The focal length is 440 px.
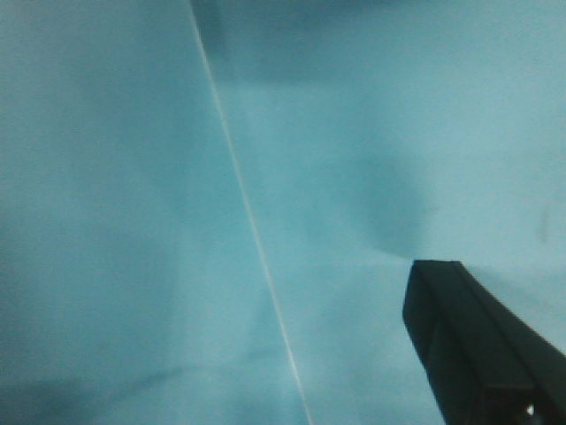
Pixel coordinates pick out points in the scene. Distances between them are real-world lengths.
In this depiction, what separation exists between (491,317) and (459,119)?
0.05 metres

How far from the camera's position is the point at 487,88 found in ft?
0.38

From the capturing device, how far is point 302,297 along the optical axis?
0.15 metres

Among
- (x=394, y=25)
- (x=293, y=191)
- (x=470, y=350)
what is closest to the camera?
(x=470, y=350)

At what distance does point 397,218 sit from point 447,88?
0.127ft

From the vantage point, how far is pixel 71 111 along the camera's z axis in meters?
0.09

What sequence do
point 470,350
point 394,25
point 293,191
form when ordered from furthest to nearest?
point 293,191
point 394,25
point 470,350

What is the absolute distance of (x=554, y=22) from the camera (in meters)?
0.11

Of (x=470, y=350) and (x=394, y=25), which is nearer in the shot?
(x=470, y=350)

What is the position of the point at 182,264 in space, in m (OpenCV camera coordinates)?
(-0.026, 0.020, 0.124)

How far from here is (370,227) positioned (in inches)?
5.22

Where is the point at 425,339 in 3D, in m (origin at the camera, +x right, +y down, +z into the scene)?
(0.037, 0.035, 0.106)

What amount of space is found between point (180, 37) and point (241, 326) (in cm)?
9.3

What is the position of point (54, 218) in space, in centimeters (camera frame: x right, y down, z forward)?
(-4.5, 0.5, 9.1)

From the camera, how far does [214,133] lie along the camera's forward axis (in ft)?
0.41

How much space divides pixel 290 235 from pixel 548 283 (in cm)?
7.9

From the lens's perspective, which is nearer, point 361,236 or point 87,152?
point 87,152

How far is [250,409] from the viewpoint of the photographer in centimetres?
15.8

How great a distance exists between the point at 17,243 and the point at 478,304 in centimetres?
9.7

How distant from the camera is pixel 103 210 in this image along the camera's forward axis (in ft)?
0.33

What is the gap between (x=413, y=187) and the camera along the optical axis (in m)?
0.12

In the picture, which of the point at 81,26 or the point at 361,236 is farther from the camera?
the point at 361,236

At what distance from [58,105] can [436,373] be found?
9.7 cm
